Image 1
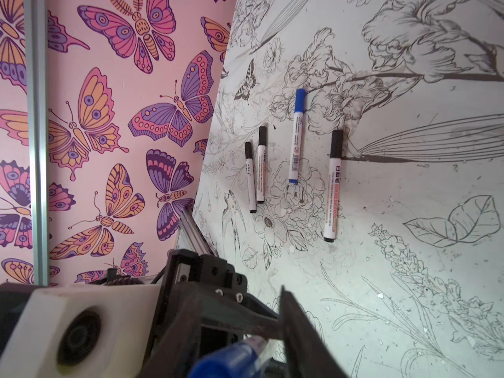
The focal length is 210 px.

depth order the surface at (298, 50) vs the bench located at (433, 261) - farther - the surface at (298, 50)
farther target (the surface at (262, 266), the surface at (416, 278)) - the surface at (262, 266)
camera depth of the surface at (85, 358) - 3.5 inches
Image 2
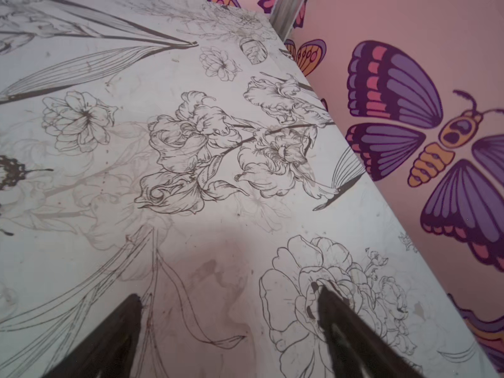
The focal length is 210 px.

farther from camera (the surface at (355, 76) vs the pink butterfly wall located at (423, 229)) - the surface at (355, 76)
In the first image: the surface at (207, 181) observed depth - 23.9 inches
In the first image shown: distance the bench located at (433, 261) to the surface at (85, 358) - 10.7 inches
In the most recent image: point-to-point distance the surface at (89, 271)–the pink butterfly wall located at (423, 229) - 13.6 inches
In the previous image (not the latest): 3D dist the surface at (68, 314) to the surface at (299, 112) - 13.0 inches
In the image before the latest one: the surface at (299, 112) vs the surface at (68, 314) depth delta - 9.9 inches
